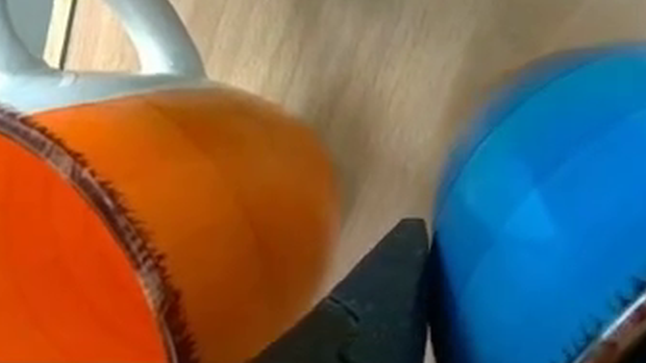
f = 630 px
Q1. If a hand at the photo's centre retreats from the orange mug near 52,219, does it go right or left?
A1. right

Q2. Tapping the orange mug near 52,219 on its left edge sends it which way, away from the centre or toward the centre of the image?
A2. toward the centre

